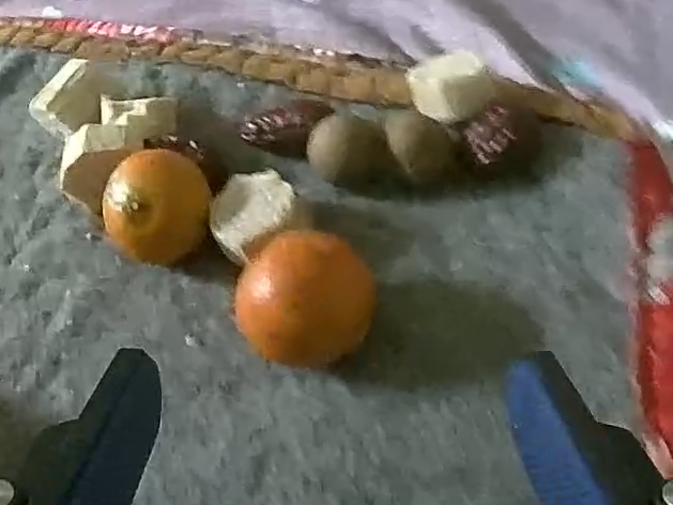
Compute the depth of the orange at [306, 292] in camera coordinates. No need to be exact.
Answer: 153 mm
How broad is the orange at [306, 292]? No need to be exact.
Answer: 34 mm
